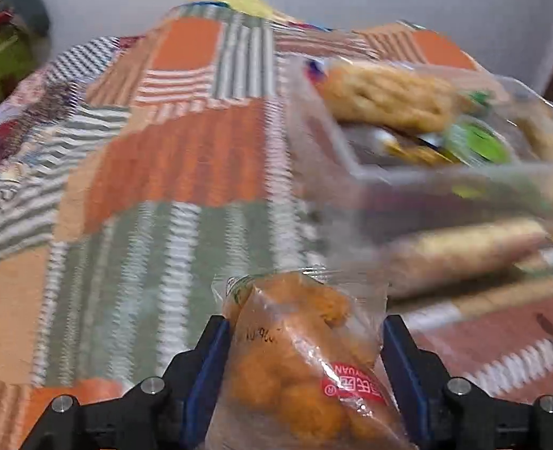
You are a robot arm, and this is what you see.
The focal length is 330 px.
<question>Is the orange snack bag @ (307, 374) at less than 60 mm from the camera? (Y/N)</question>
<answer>N.</answer>
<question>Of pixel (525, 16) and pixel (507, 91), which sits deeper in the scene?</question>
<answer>pixel (525, 16)</answer>
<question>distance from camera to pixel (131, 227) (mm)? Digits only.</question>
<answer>210</answer>
